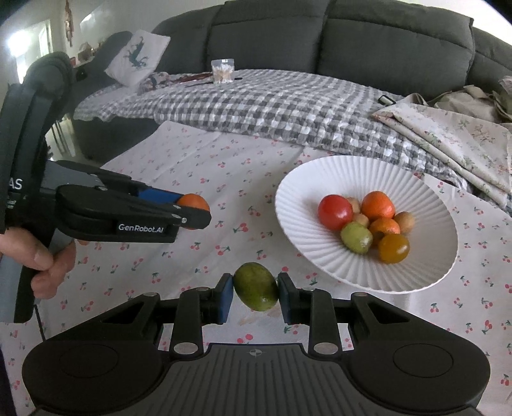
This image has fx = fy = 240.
Is the width of the green oval fruit near 256,285 shorter than 40 millimeters?
Yes
camera-relative depth of the white ribbed plate near 320,179 versus the green oval fruit near 256,285: closer or farther?
Farther
To land on the green oval fruit near 256,285, should the white ribbed plate near 320,179 move up or down on screen?
Down
